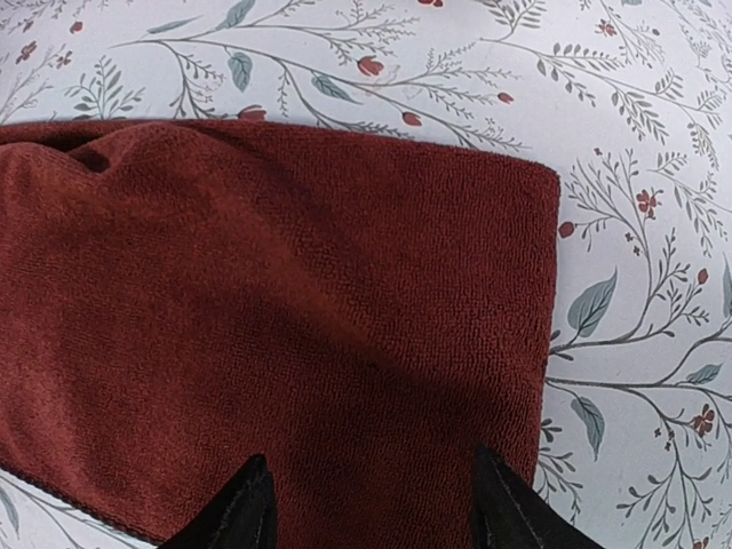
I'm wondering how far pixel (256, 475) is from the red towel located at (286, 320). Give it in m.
About 0.046 m.

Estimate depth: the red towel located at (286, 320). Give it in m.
About 0.111 m.

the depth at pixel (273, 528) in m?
About 0.088 m.

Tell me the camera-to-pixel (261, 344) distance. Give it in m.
About 0.110 m.

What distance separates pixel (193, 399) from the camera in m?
About 0.106 m.

